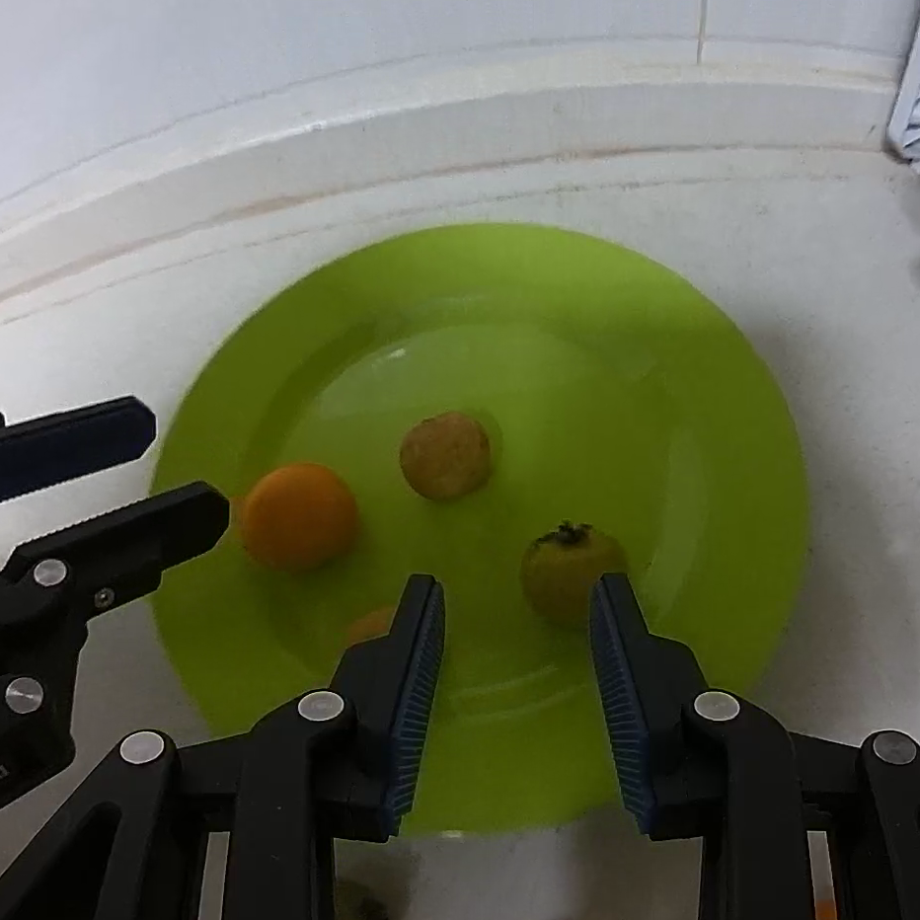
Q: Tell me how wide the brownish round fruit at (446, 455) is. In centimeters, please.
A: About 2.9 centimeters
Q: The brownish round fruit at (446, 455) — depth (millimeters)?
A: About 182 millimeters
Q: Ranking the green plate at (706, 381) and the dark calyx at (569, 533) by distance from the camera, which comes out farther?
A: The green plate
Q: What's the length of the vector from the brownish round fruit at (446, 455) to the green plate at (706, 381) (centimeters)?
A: About 9.1 centimeters
